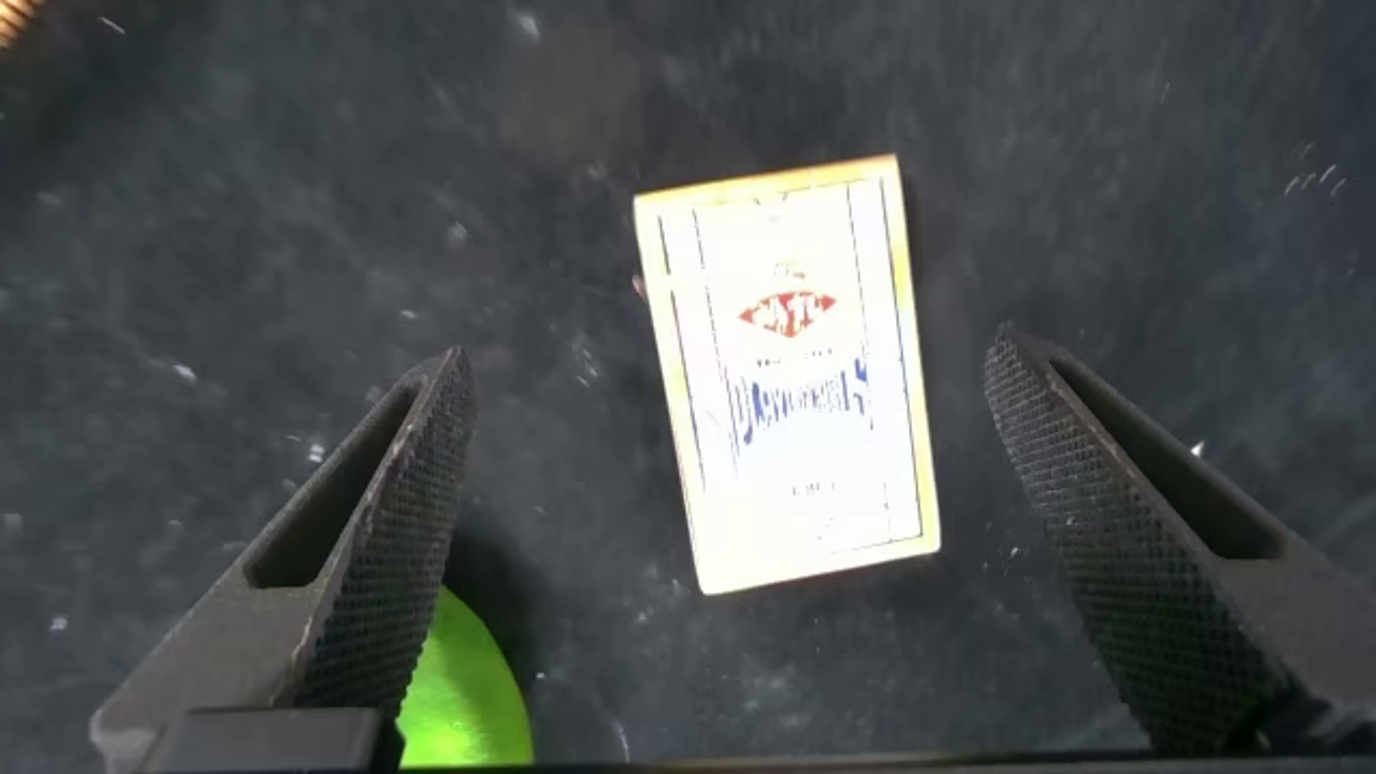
**Question:** Tell me if the flat cream-yellow card box would slide into a 0.039 m opening without touching the sides.
**Answer:** No.

**Question:** distance from camera to the green fruit? Tell me briefly.
**Answer:** 0.145 m, roughly.

**Question:** How long is the flat cream-yellow card box at its longest point? Tell me briefly.
**Answer:** My estimate is 0.098 m.

**Question:** How far is the flat cream-yellow card box from where the picture was taken? Tell me briefly.
**Answer:** Close to 0.167 m.

**Question:** Estimate the true distance between the flat cream-yellow card box at (792, 409) and the green fruit at (463, 699). Tell me briefly.
**Answer:** About 0.097 m apart.

